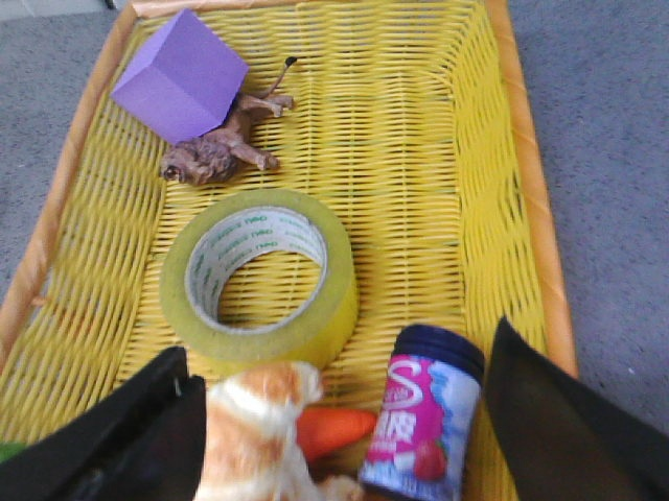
How far does the camera sit from the purple block located at [180, 74]?
(1) 33.8 centimeters (2) 53.0 centimeters (3) 13.7 centimeters (4) 21.5 centimeters
Answer:
1
Checking: how far is the tape located at [261, 277] from my camera right now?
(1) 75.7 centimeters (2) 15.8 centimeters (3) 34.5 centimeters
Answer:
3
How far off is the orange carrot located at [336, 428] from whoever took this picture?
(1) 42.8 centimeters (2) 26.6 centimeters
Answer:
2
How far back from the lens is the pink-and-blue jar located at [429, 418]?
(1) 11.5 centimeters (2) 5.5 centimeters (3) 24.0 centimeters
Answer:
3
the camera and the pale bread bun located at [255, 428] less than 10 centimeters apart?
(1) Yes (2) No
Answer:
2
